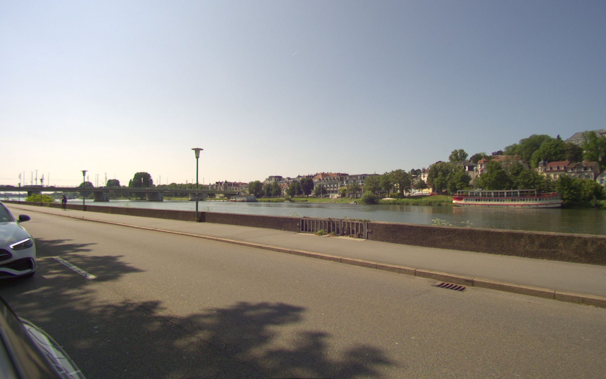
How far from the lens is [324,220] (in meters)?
11.6

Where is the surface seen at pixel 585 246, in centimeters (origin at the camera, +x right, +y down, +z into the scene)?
(621, 121, 680)

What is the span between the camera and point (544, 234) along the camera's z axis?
7.28 m

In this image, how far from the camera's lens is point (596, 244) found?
6.69 meters

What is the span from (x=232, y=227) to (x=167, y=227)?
3.36m

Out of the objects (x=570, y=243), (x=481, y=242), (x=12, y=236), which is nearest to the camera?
(x=12, y=236)

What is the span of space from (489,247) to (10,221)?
10803mm

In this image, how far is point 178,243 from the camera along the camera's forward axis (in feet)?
34.2

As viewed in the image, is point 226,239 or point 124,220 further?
point 124,220

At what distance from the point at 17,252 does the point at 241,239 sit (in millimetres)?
6151

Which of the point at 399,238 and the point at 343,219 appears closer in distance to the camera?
the point at 399,238

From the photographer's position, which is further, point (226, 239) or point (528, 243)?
point (226, 239)

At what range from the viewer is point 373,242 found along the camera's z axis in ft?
32.5

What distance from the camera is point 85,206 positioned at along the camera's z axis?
3253 cm

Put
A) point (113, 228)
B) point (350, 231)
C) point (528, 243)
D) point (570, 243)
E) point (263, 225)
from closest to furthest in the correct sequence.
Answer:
point (570, 243)
point (528, 243)
point (350, 231)
point (263, 225)
point (113, 228)

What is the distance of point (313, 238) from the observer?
1092 centimetres

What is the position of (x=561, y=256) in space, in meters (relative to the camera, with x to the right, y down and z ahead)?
(5.92, 1.50, 7.10)

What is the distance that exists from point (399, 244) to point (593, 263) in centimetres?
428

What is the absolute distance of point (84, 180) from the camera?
3171 cm

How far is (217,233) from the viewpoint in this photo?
488 inches

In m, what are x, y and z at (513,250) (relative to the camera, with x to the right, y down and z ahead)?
(5.27, 1.46, 7.69)

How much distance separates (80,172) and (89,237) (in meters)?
24.1

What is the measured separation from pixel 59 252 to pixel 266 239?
19.1 feet
